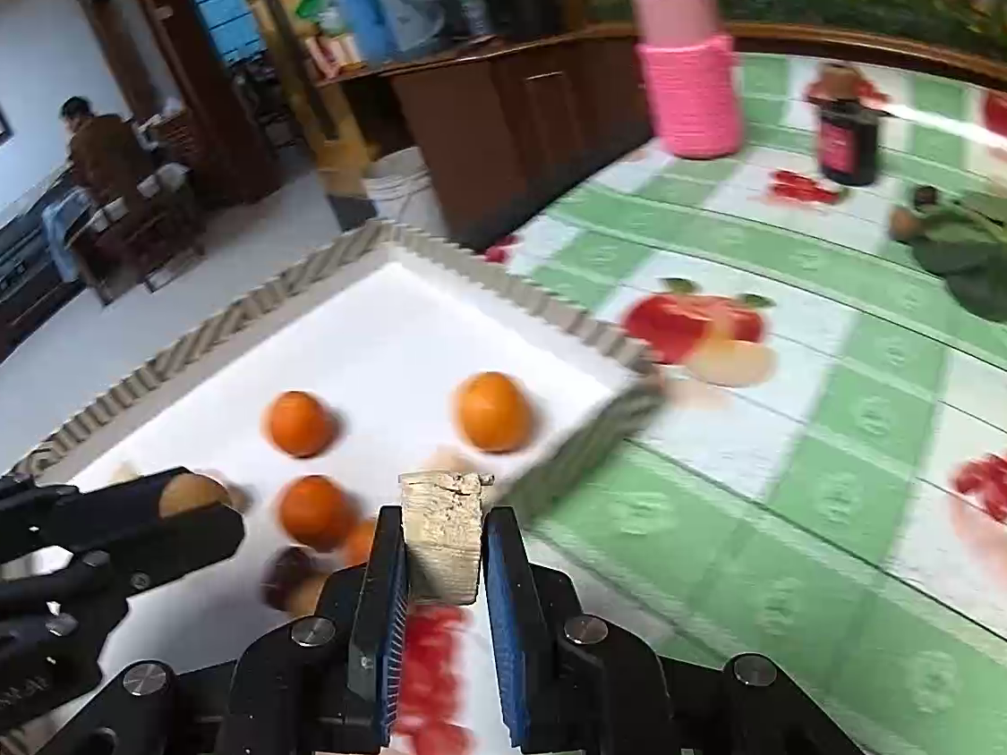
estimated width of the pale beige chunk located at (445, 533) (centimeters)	1.6
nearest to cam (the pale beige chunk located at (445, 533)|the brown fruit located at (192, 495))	pale beige chunk
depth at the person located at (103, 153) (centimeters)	246.1
